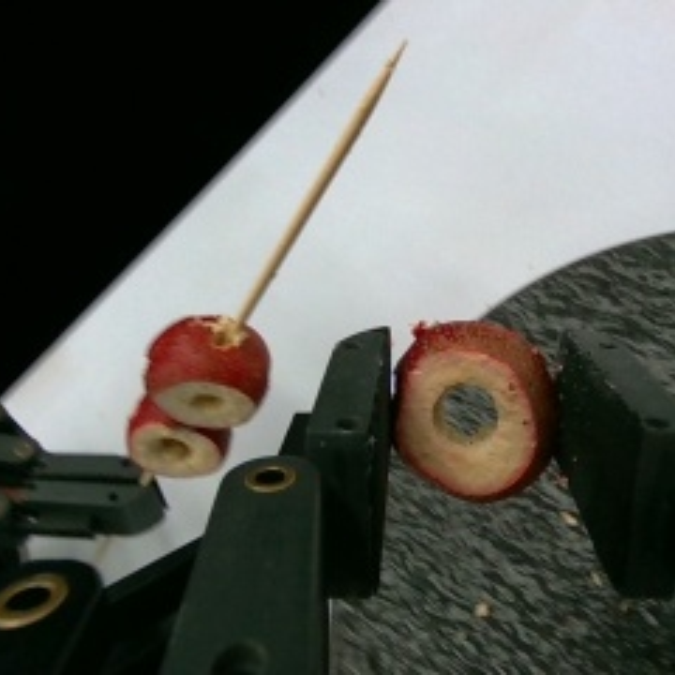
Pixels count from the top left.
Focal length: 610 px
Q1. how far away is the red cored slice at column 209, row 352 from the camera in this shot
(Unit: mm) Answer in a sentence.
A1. The estimated depth of the red cored slice at column 209, row 352 from the camera is 153 mm.

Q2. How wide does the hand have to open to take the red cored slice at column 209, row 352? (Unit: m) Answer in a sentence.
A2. A grasp on the red cored slice at column 209, row 352 requires a jaw opening of about 0.030 m.

